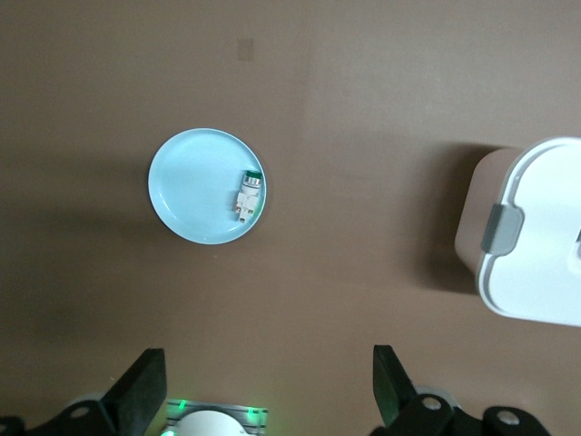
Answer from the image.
If the gripper and the component were listed in the camera's left-to-right order, would the component come last?
no
If this photo were flipped horizontally, which side would the box near (536,242) be on, right or left?
left
